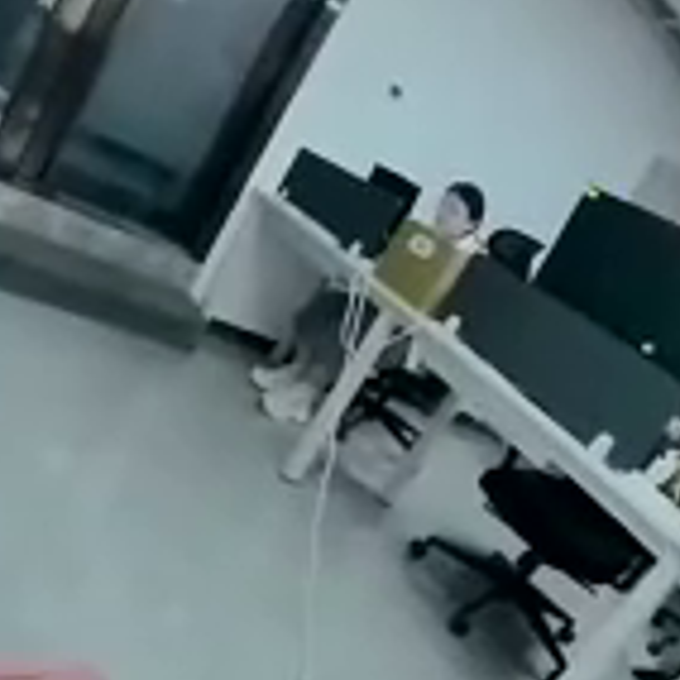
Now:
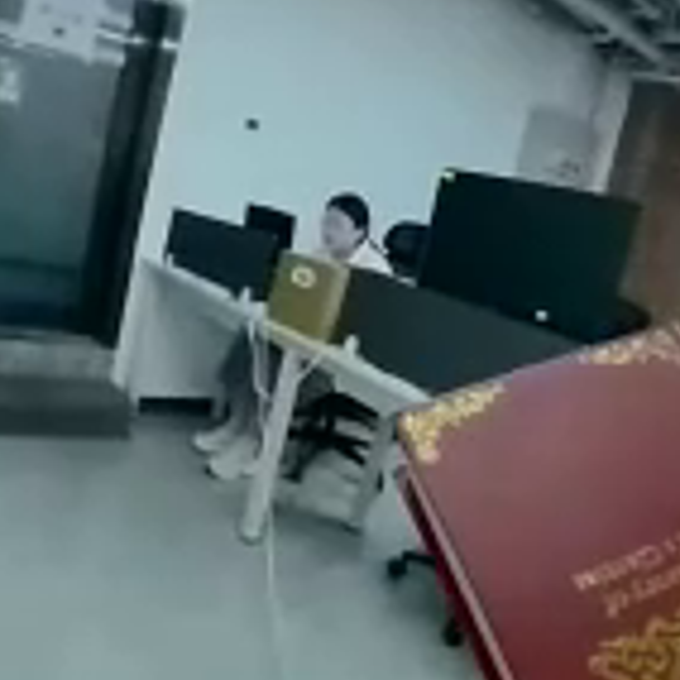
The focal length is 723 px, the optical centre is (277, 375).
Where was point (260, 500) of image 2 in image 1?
[308, 448]
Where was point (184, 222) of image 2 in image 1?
[308, 163]
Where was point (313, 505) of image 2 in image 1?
[349, 468]
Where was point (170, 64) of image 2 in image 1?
[330, 18]
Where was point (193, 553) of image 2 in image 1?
[234, 478]
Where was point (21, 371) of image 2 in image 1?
[108, 257]
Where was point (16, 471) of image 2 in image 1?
[83, 351]
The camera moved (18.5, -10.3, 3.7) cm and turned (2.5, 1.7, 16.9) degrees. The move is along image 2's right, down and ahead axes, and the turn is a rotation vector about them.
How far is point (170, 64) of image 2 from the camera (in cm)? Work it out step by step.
Same point in image 1: (330, 18)
Lens distortion: too large to triangulate
Depth: about 299.4 cm
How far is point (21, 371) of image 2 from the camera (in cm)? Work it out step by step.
Same point in image 1: (108, 257)
Lens distortion: too large to triangulate
Depth: about 307.1 cm
